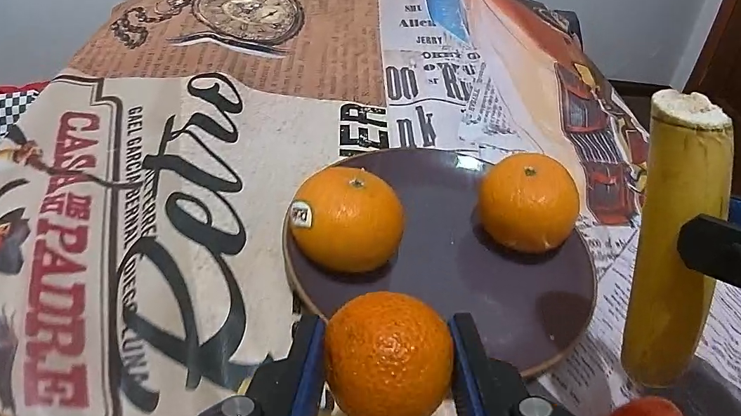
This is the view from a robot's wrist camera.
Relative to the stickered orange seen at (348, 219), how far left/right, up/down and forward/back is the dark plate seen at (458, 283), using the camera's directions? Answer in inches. 2.4 inches to the right, 1.5 inches down and 1.4 inches forward.
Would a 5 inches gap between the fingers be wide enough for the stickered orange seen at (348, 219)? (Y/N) Y.
